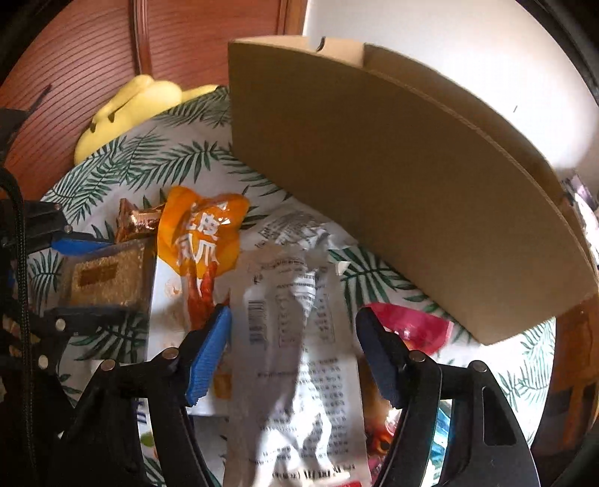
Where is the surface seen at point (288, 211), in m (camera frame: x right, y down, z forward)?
(-0.004, -0.029, 0.178)

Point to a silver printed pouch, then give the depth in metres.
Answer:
(296, 337), 0.102 metres

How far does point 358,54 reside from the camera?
22.5 cm

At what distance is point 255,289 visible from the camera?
0.122 meters

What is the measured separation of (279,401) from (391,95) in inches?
5.74

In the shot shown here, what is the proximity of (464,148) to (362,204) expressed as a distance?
8.0 cm

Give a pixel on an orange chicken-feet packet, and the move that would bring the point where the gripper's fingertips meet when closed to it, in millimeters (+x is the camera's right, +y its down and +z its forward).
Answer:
[202,240], offset (-61, -42, 16)

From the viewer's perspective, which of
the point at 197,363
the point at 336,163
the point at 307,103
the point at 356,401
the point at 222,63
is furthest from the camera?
the point at 222,63

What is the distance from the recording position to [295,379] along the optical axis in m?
0.089

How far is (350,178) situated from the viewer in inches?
5.46

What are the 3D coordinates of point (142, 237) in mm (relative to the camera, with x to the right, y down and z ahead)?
(-105, -8, 136)

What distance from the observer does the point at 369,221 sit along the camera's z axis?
15.3cm

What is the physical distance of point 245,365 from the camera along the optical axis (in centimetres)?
10.2

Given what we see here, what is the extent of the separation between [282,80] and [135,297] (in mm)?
160

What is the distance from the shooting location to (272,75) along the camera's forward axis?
0.116m

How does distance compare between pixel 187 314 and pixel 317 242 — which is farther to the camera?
pixel 317 242

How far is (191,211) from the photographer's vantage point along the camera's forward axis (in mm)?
157

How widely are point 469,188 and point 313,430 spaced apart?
136 millimetres
